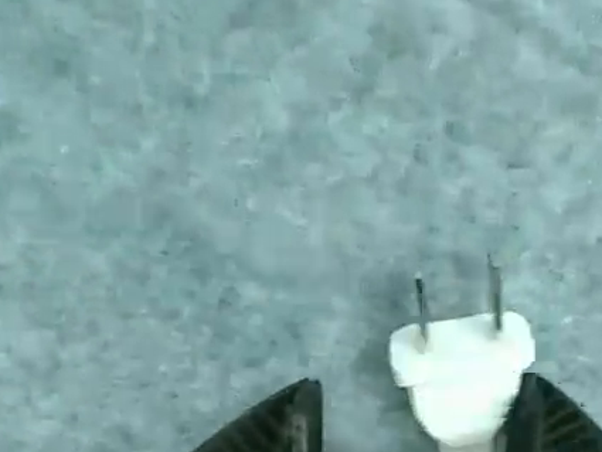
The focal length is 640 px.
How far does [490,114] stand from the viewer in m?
0.103

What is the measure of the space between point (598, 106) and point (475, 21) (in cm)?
2.4

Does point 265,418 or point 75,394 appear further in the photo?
point 75,394

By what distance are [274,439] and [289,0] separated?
2.74 inches

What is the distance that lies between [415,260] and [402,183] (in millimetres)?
14

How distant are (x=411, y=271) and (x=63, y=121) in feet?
0.210

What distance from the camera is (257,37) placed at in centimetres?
10.5

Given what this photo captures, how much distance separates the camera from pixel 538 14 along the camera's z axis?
0.099 m

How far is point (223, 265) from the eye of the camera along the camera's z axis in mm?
116

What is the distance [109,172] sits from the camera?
114 mm

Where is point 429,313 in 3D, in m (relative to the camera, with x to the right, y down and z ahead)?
(0.023, 0.016, 0.114)

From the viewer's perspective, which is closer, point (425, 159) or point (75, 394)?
point (425, 159)

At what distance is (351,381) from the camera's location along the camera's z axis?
0.391 ft

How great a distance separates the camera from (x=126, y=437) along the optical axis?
128 mm

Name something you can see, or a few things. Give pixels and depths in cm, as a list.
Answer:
- white two-prong plug (463, 374): 10.6 cm

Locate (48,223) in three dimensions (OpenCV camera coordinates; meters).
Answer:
(-0.044, 0.000, 0.118)

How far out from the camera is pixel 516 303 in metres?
0.113
